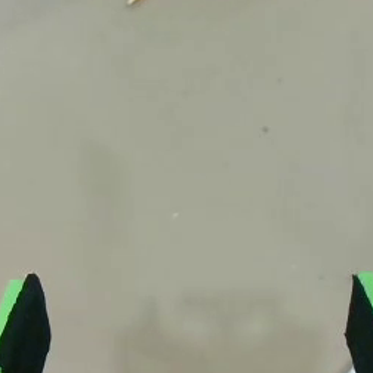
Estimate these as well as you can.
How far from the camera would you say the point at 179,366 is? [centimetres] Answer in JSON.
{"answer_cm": 43.8}
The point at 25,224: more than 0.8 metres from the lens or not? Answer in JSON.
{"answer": false}
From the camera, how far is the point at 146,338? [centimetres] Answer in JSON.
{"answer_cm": 44.5}
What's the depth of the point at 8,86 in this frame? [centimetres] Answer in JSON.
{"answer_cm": 50.7}
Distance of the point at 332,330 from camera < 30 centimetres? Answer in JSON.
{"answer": false}
